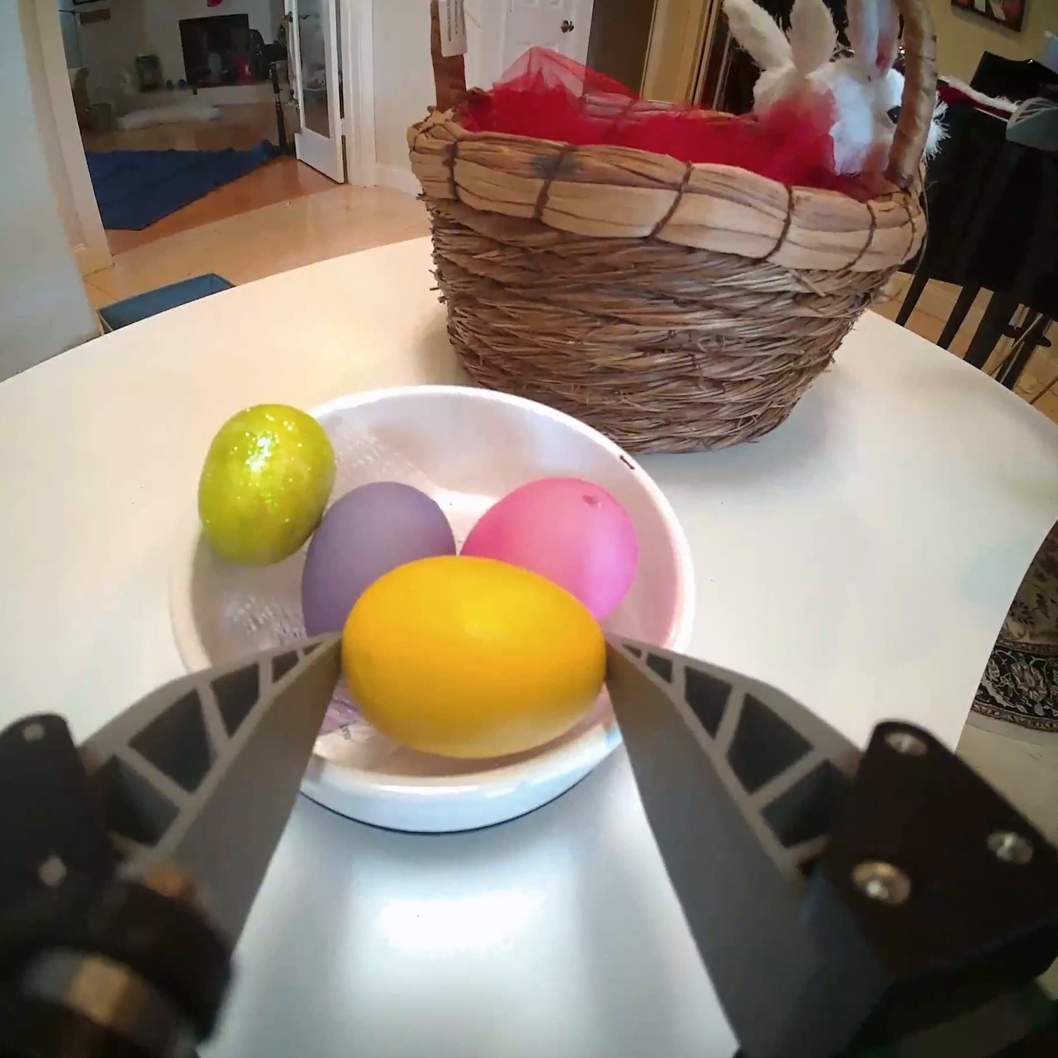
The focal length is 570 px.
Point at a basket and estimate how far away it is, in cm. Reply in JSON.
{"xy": [646, 293], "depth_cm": 20.3}
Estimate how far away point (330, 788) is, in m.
0.106
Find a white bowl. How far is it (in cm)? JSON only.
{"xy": [465, 446], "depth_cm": 20.8}
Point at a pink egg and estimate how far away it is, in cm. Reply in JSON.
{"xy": [563, 526], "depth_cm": 14.0}
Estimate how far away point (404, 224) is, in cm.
275.8
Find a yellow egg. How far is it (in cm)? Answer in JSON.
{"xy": [470, 658], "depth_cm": 10.2}
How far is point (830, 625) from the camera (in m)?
0.199
